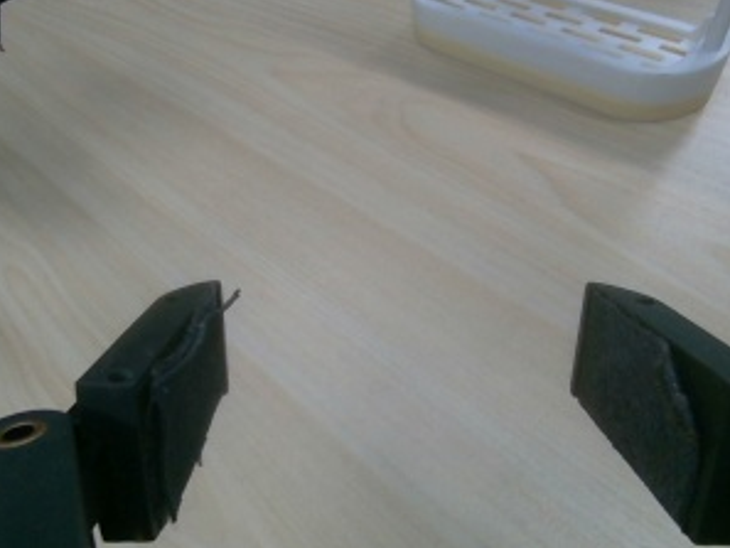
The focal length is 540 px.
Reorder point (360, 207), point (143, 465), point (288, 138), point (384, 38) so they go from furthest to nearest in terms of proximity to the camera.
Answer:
point (384, 38), point (288, 138), point (360, 207), point (143, 465)

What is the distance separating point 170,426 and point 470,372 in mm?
131

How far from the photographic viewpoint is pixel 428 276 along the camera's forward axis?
0.212 metres

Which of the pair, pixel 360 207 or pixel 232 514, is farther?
pixel 360 207

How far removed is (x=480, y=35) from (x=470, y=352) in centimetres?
17.6

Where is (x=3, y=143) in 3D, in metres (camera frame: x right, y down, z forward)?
(-0.214, -0.077, 0.309)

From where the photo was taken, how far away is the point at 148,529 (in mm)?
67

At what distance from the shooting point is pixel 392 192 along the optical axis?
24.2 centimetres

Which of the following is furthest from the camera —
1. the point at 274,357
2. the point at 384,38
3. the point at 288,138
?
the point at 384,38

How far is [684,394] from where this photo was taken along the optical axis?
2.94 inches

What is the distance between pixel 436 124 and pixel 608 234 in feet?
0.331

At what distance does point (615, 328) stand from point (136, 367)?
7.5cm

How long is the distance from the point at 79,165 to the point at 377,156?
16.3 centimetres

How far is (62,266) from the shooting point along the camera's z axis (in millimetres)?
241

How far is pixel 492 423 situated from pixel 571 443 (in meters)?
0.024

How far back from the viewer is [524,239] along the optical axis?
21.7cm

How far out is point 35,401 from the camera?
0.200m

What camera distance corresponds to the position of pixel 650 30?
271 mm

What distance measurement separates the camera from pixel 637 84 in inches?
9.25

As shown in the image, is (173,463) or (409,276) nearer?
(173,463)

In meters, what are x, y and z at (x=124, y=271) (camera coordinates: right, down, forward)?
(-0.107, -0.001, 0.235)

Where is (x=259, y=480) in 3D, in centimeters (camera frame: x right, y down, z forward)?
(-3.4, 6.7, 17.2)

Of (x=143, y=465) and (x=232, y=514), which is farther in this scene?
(x=232, y=514)
